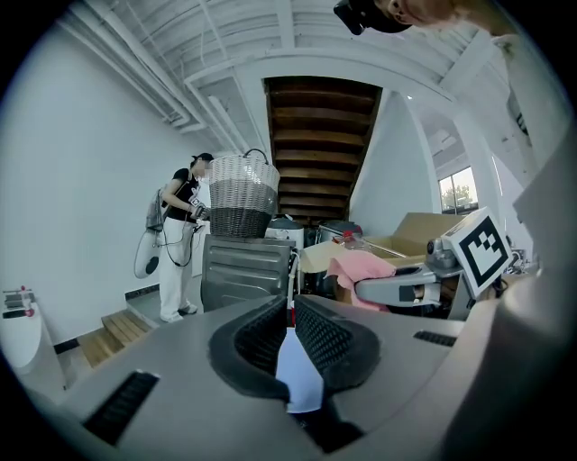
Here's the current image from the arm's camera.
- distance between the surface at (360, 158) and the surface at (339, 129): 1.6 feet.
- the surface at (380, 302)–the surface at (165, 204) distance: 4.5 feet.
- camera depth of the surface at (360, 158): 5.3 feet.
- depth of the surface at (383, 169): 4.4 feet.
